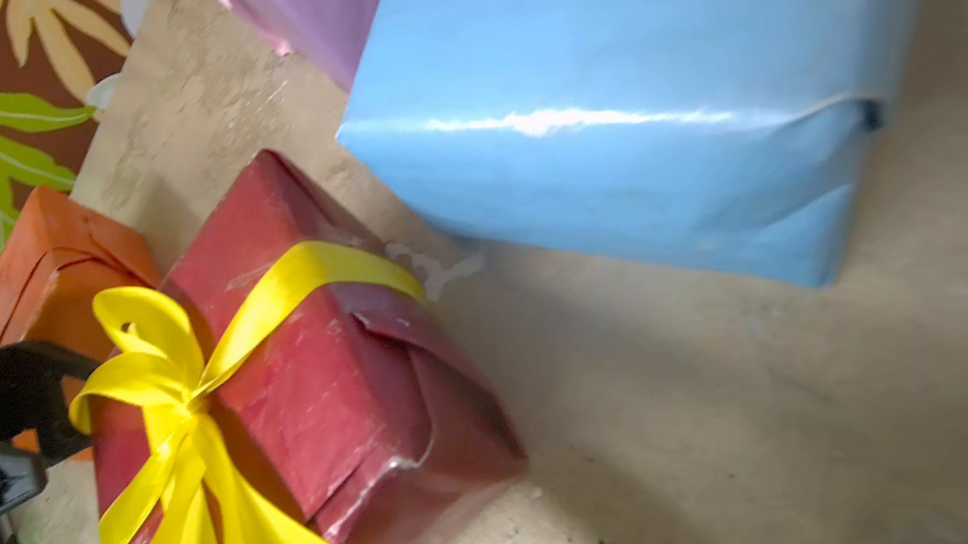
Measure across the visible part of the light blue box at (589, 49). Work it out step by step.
Physical size: about 13.1 cm
Endpoints: (375, 18), (893, 94)
Size in pixels = sqrt((893 - 375)^2 + (94 - 18)^2) = 524 px
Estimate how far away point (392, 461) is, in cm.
11.0
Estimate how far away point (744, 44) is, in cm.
8.6
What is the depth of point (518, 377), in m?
0.178
